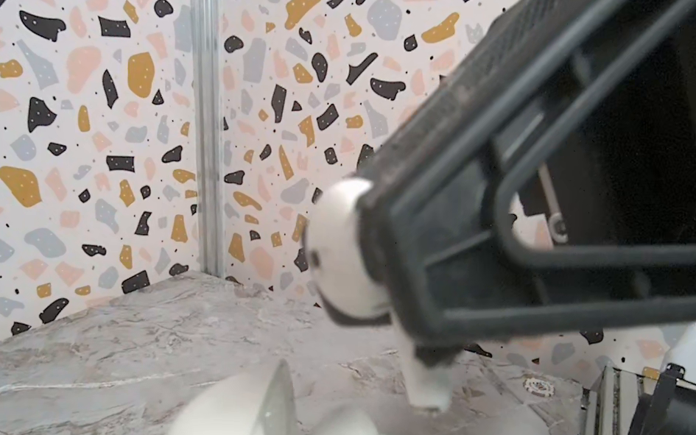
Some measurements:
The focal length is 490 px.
Estimate the true distance between the point at x=1, y=26 and the point at x=503, y=227. Measure in cm. ~76.8 centimeters.
Say how much deeper the point at x=204, y=349 sits than the point at x=503, y=227. Measure in cm. ~61.0 centimeters.
Between the point at x=395, y=42 and the point at x=21, y=13, which is at greater depth? The point at x=395, y=42.
So how far away from us is the point at x=340, y=126 in this picture (cm)? ~86.6 centimeters.
Depth of the point at x=524, y=163 from the viewer (cm)? ~5.7 centimeters.
Compute the depth of the point at x=1, y=26 in camera coordinates. Measure in cm. ~64.6 centimeters.
